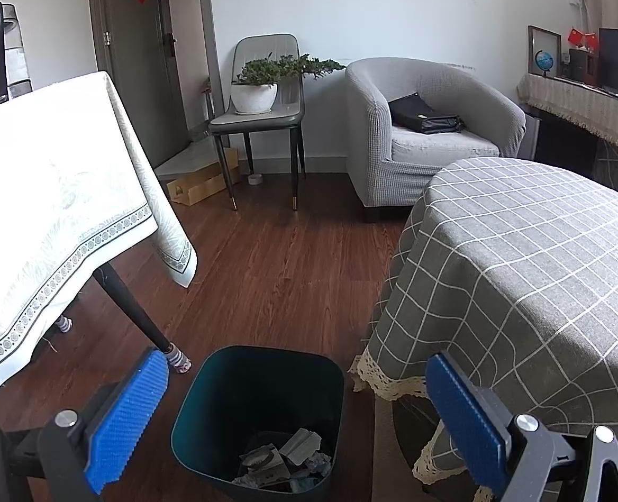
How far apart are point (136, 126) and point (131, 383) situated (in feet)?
8.222

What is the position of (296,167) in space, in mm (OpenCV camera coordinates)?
(-56, -368, 1409)

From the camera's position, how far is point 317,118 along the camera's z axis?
1.667 metres

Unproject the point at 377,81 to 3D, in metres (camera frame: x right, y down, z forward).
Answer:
(0.336, -0.815, 1.394)

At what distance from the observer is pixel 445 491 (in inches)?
16.08

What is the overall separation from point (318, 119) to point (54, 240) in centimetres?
155.8

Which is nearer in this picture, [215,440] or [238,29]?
[215,440]

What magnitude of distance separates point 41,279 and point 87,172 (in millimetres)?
167

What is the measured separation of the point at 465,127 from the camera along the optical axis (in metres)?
1.297

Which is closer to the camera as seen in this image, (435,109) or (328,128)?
(435,109)

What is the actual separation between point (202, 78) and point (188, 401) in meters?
2.765

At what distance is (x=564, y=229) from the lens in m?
0.296

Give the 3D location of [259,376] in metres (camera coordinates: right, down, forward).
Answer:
(-0.084, 0.217, 0.529)

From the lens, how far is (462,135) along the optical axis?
4.004 ft

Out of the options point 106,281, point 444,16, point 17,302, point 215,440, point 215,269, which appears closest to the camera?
point 17,302

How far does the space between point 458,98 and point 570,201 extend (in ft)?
3.897

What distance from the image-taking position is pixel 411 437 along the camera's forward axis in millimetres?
474

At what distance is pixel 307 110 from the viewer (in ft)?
5.395

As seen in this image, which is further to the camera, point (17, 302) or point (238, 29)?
point (238, 29)

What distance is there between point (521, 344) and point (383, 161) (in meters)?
1.007

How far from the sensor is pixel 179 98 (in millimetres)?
2489

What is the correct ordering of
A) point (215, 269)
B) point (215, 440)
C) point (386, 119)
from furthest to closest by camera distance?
point (215, 269)
point (386, 119)
point (215, 440)

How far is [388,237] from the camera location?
125.5cm
